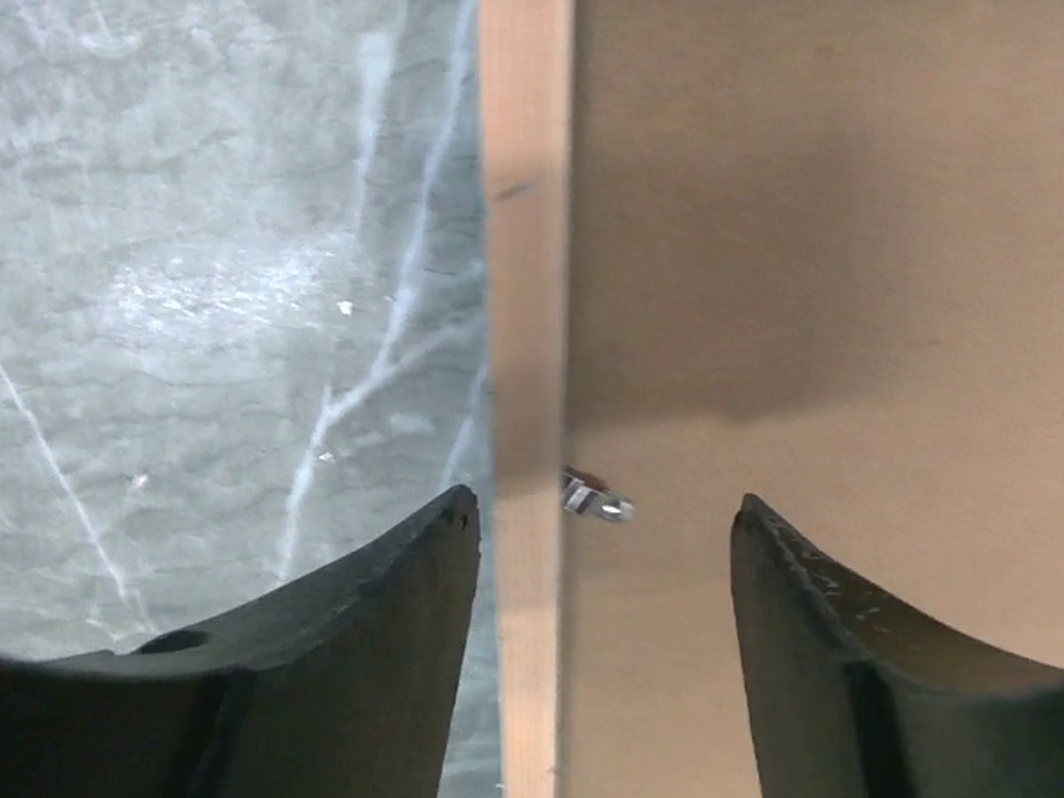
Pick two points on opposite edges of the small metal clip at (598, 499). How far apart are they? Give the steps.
Actual size: about 1.8 cm
Endpoints: (562, 487), (633, 511)
Size in pixels = sqrt((633 - 562)^2 + (511 - 487)^2) = 75 px
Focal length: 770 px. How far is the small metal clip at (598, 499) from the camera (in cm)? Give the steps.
Distance = focal length * actual size / size in pixels = 770 * 1.8 / 75 = 18.5 cm
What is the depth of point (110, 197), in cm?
13.4
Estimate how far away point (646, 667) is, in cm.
21.4
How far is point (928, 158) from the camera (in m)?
0.149
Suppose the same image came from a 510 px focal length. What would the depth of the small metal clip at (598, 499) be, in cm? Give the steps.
Distance = focal length * actual size / size in pixels = 510 * 1.8 / 75 = 12.2 cm
